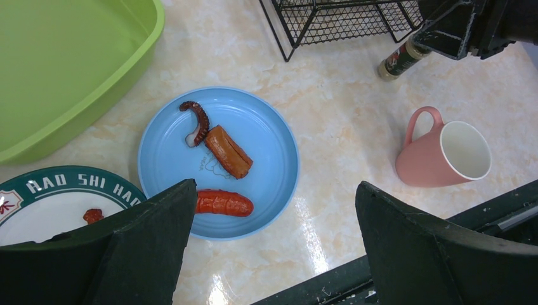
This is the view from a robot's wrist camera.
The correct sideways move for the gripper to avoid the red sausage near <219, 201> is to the right.
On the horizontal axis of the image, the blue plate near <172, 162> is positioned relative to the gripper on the left.
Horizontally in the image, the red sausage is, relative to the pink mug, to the left.
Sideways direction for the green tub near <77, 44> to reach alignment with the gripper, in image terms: right.
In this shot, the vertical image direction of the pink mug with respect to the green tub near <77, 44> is down.
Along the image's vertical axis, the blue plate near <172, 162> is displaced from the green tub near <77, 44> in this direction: down.
